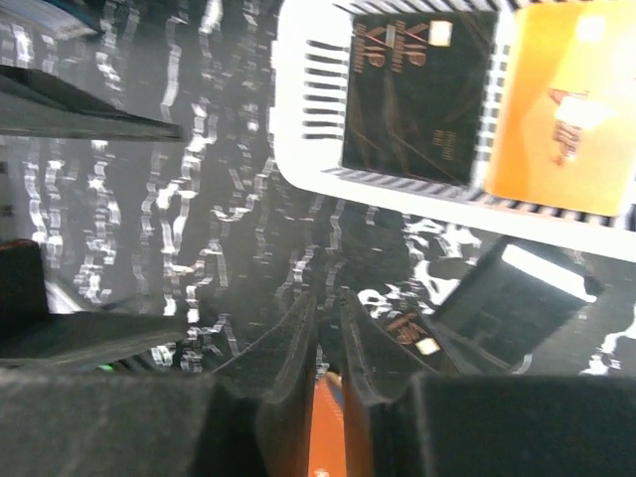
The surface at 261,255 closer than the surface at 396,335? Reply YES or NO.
NO
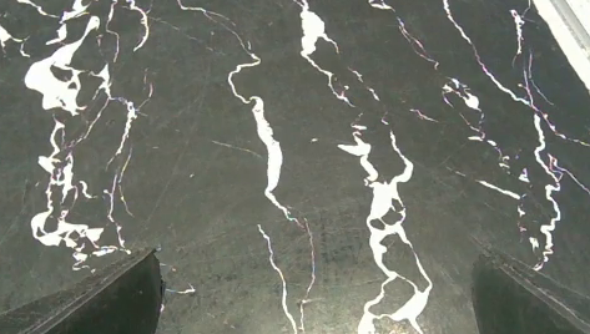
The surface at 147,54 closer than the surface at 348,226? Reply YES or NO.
NO
